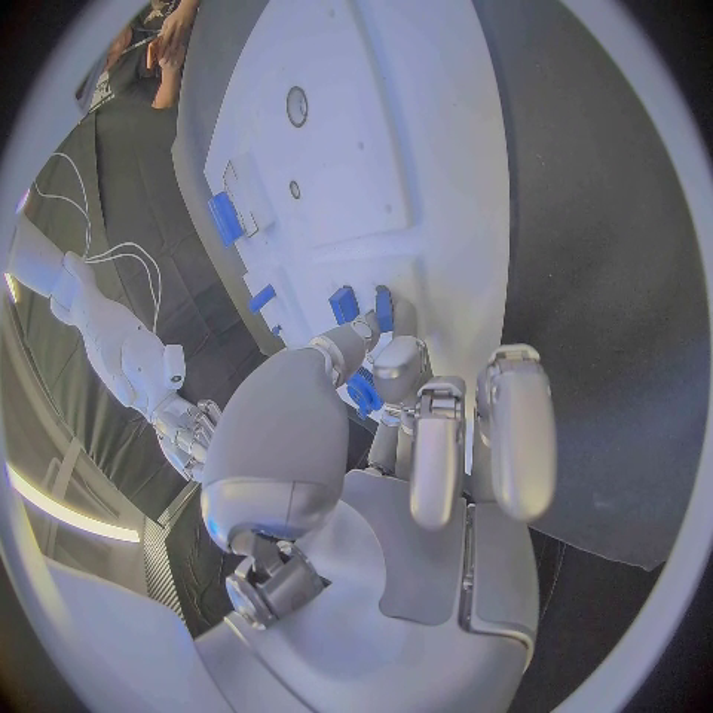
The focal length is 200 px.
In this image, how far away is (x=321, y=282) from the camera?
0.18m

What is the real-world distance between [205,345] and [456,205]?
123.0 centimetres

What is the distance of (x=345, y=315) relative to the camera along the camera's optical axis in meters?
0.15

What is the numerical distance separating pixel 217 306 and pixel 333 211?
3.713 feet

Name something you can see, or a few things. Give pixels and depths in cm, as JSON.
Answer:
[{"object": "small blue peg", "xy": [361, 392], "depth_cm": 23.7}]

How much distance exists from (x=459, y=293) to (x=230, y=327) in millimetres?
1251

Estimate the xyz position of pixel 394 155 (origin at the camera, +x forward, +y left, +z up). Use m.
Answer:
(0.078, -0.017, 0.080)

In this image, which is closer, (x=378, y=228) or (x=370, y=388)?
(x=378, y=228)

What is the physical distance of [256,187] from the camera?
15.4cm

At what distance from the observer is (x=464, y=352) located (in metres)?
0.13

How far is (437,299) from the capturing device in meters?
0.12

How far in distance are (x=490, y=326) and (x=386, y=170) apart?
9.0cm

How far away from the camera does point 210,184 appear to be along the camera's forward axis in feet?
0.75

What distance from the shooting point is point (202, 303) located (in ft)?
2.80

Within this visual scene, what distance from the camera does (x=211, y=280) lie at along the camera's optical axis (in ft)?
2.84

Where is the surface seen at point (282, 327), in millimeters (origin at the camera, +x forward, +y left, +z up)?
(308, 124, 42)

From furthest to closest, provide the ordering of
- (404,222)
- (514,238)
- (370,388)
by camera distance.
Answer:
(370,388) > (404,222) > (514,238)

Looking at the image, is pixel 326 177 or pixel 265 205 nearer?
pixel 326 177
